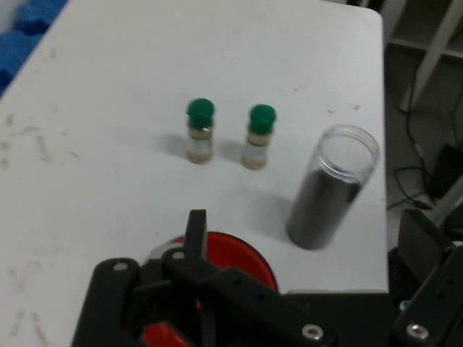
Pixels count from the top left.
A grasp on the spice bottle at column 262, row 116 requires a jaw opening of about 3.1 centimeters.
